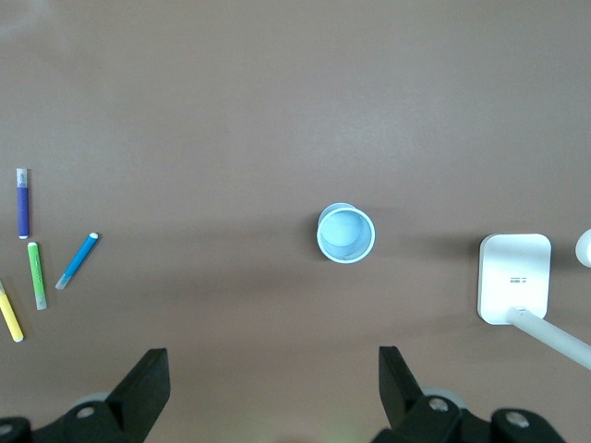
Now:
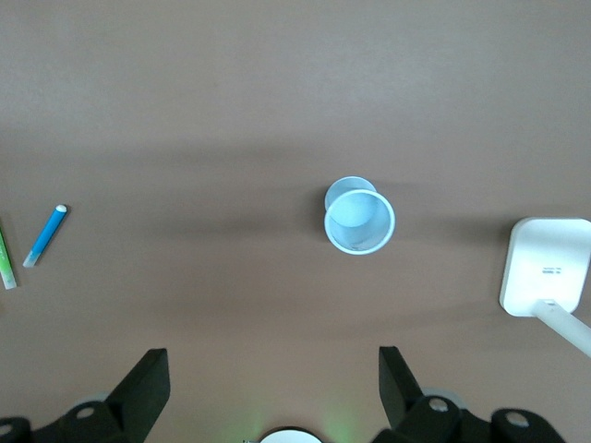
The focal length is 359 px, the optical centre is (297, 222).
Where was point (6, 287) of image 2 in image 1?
[38, 308]
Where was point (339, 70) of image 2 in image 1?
[325, 118]
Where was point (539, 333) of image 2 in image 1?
[518, 342]
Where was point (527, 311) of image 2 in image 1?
[503, 319]
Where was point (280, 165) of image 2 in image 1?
[279, 195]
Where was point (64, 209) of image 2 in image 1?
[96, 235]
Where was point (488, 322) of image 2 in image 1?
[470, 332]
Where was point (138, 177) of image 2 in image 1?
[160, 208]
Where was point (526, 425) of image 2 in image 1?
on the gripper
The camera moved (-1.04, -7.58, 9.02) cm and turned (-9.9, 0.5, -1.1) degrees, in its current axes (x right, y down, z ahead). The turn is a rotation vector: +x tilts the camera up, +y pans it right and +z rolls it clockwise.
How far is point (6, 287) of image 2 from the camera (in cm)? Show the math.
In image 1: (38, 308)
Lens distortion: small
With the camera's turn undone = (38, 308) rotated by (9.9, -0.5, 1.1) degrees = (39, 240)
Shift in y = 240 − 287 = -47 px
Pixels from centre = 240 − 222 = 18 px
Depth = (focal length × move down − pixels from centre × move ahead) / shift = (359 × (-7.58) − 18 × 9.02) / (-47) = (-2721.22 − 162.36) / (-47) = -2883.58 / (-47) = 61.4 cm
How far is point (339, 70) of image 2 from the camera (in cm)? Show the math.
In image 1: (325, 118)
Lens distortion: small
With the camera's turn undone = (325, 118) rotated by (9.9, -0.5, 1.1) degrees = (326, 47)
Shift in y = 47 − 70 = -23 px
Pixels from centre = 47 − 222 = -175 px
Depth = (focal length × move down − pixels from centre × move ahead) / shift = (359 × (-7.58) − (-175) × 9.02) / (-23) = (-2721.22 − (-1578.5)) / (-23) = -1142.72 / (-23) = 49.7 cm
